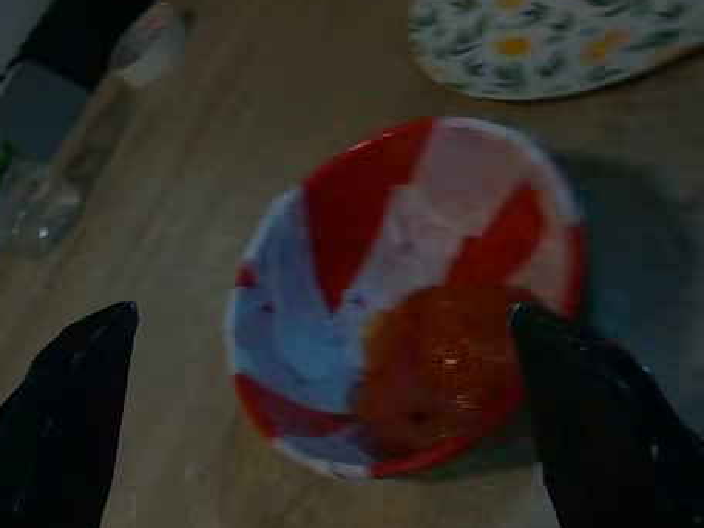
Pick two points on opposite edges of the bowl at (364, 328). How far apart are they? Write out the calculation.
True size ≈ 11.7 cm
Edges: (246, 413), (567, 185)
Size in pixels = √((567 − 246)² + (413 − 185)²) = 394 px
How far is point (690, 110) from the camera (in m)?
0.224
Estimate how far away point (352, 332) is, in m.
0.255
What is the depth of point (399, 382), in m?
0.207
